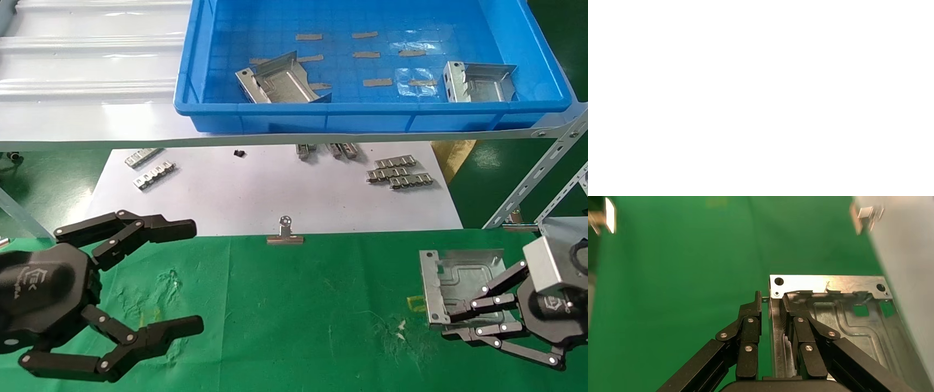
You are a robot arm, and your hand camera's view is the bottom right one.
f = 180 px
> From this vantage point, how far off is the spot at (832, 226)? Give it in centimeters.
About 38.0 cm
